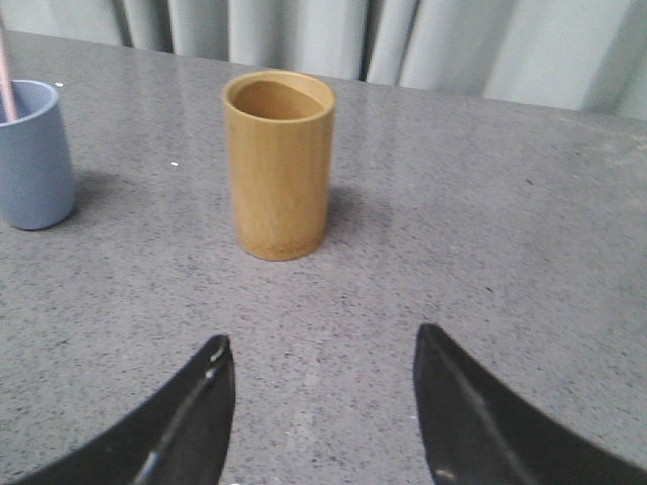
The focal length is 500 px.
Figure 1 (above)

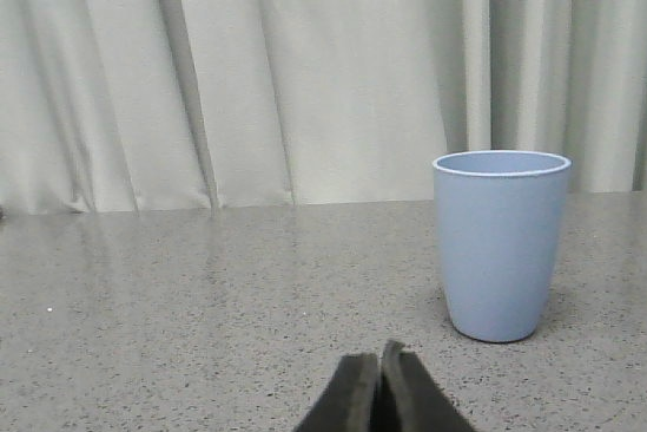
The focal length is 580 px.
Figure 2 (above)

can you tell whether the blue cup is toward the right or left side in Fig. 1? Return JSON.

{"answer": "left"}

